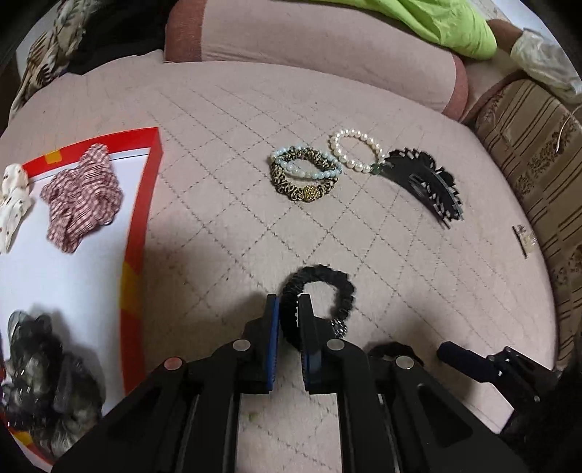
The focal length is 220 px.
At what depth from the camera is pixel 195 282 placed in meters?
0.13

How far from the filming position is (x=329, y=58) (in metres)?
0.34

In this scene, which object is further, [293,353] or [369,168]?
[369,168]

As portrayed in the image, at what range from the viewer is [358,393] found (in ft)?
0.18

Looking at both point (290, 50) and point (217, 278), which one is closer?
point (217, 278)

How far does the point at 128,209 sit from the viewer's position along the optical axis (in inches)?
5.31

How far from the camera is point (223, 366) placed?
0.07 meters

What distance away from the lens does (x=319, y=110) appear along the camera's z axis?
0.25 meters

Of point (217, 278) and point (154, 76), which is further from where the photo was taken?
point (154, 76)

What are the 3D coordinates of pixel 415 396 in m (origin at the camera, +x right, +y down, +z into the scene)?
(0.038, 0.046, 0.048)

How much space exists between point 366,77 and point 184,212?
1.597 ft

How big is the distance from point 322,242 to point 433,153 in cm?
26.8

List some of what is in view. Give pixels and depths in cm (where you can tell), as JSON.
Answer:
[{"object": "small clip", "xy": [523, 238]}, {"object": "checked scrunchie", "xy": [81, 200]}, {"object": "pearl bracelet", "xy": [354, 151]}, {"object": "dark bead", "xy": [326, 287], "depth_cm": 14.8}, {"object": "red-rimmed white tray", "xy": [139, 226], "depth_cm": 12.1}, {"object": "striped cushion", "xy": [538, 174]}]

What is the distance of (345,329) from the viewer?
13.6 cm

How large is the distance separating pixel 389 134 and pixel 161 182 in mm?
286

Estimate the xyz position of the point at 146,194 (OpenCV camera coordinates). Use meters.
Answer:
(-0.103, -0.035, 0.135)

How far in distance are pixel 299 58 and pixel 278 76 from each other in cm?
12.8

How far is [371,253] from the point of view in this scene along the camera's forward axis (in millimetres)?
170
